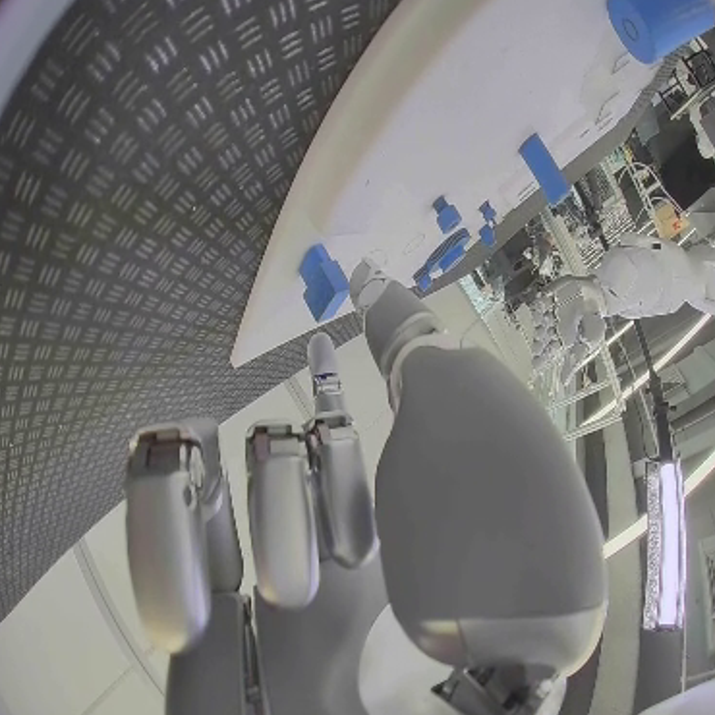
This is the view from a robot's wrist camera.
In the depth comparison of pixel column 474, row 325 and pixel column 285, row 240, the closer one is pixel column 285, row 240.
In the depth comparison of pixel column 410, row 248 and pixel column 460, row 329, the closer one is pixel column 410, row 248.
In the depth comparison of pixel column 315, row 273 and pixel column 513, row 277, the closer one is pixel column 315, row 273.
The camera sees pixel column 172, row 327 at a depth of 10.4 cm.
